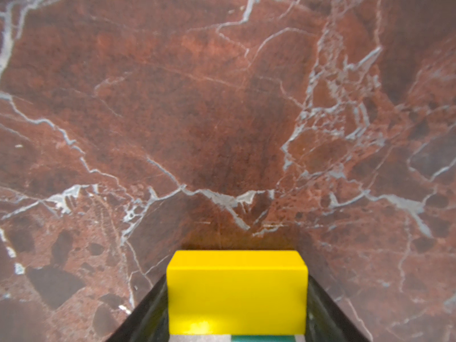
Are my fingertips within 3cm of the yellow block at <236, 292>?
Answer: Yes.
